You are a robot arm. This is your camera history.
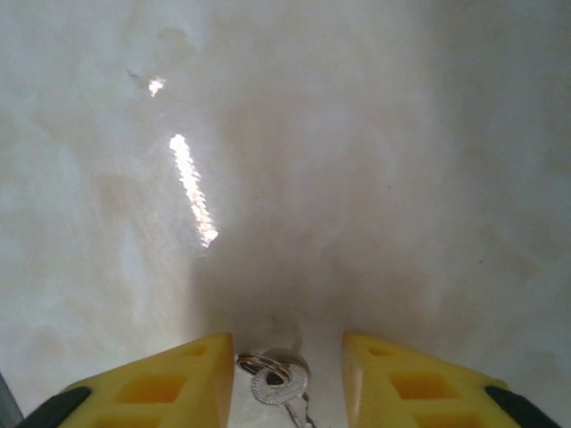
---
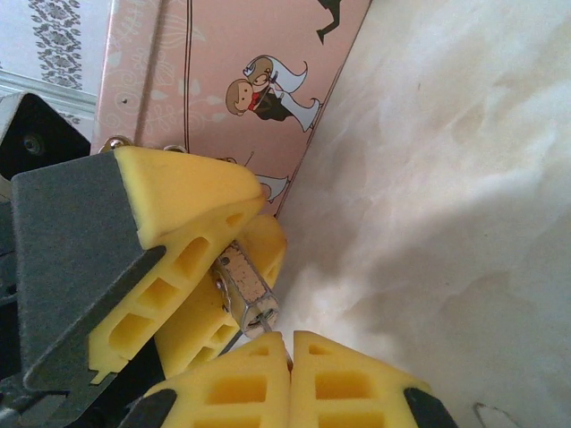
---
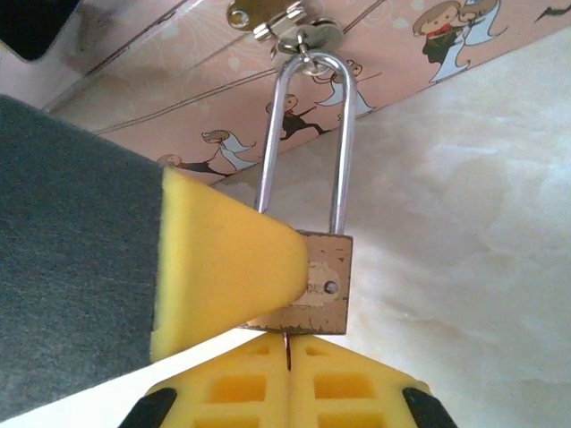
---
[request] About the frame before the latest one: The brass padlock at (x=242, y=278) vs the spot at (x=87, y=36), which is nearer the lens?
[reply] the brass padlock at (x=242, y=278)
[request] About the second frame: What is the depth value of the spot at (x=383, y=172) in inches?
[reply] 4.4 inches
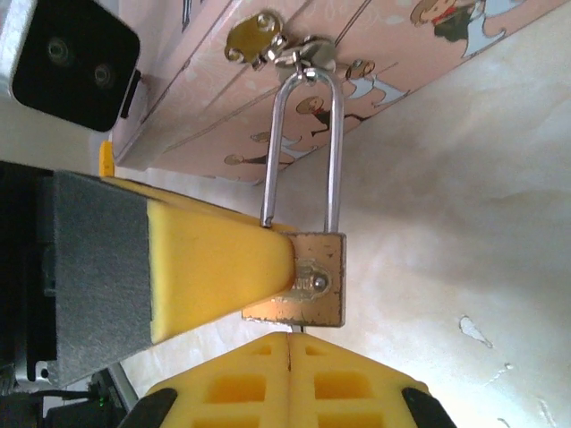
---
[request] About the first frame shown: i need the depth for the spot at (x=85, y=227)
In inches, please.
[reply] 3.7 inches
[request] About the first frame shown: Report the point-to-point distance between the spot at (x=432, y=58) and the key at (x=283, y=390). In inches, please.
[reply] 3.6 inches
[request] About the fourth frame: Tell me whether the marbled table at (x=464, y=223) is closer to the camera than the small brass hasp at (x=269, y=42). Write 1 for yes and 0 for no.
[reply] 0
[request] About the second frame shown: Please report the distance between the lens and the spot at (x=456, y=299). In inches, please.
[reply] 3.2 inches
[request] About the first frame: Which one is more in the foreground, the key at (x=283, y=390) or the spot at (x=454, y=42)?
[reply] the spot at (x=454, y=42)
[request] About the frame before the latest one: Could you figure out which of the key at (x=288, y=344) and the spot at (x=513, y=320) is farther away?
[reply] the spot at (x=513, y=320)
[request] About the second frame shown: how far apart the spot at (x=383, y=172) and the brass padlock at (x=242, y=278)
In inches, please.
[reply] 2.2 inches
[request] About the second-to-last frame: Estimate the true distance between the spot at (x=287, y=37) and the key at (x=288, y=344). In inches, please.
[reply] 3.2 inches
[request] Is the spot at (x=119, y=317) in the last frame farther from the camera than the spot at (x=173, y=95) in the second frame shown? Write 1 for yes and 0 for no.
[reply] 0
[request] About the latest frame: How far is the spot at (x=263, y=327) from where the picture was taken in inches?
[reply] 8.2 inches
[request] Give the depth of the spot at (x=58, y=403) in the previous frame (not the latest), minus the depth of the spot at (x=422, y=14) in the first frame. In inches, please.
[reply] 5.5 inches
